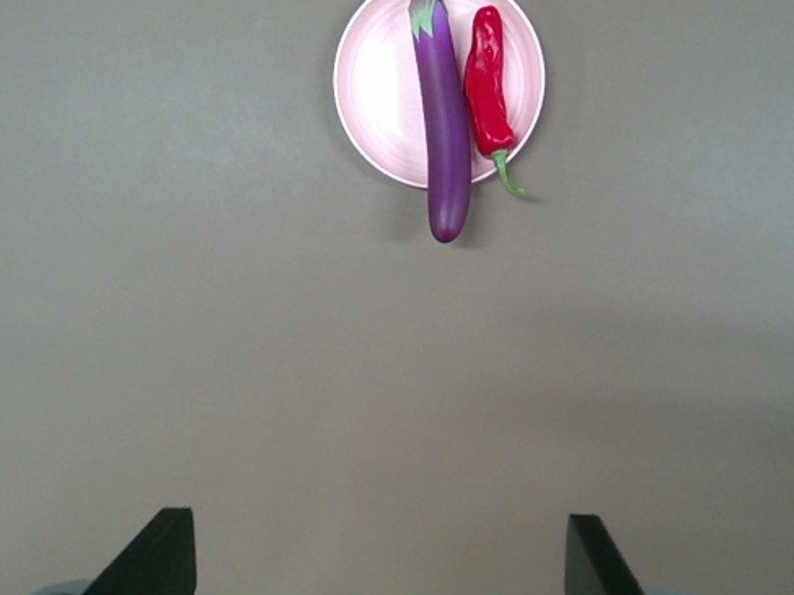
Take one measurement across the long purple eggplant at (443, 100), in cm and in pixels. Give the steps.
Real size ≈ 3.7 cm
Edge pixels: (423, 103), (463, 99)
Apparent size = √((463 − 423)² + (103 − 99)²) = 40 px
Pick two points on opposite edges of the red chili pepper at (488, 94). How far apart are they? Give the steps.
Real size ≈ 15.0 cm
Edge pixels: (477, 10), (499, 175)
Apparent size = √((499 − 477)² + (175 − 10)²) = 166 px
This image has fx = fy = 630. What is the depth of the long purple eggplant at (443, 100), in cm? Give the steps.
Depth = focal length × real size / apparent size = 630 × 3.7 / 40 = 58.3 cm
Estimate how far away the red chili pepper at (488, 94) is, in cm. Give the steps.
Depth = focal length × real size / apparent size = 630 × 15.0 / 166 = 56.9 cm
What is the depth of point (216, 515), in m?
0.693
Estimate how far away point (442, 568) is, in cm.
69.7
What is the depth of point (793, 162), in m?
0.622
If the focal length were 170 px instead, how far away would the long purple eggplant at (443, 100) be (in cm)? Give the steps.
Depth = focal length × real size / apparent size = 170 × 3.7 / 40 = 15.7 cm
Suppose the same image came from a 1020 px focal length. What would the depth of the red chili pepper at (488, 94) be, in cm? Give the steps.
Depth = focal length × real size / apparent size = 1020 × 15.0 / 166 = 92.2 cm
